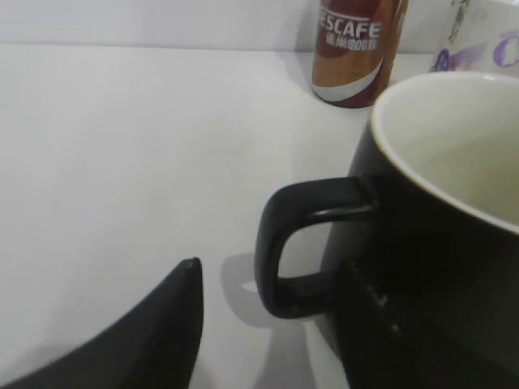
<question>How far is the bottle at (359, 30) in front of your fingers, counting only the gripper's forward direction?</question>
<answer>172 mm</answer>
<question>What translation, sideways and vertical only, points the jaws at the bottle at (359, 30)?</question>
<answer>right: 59 mm; up: 74 mm</answer>
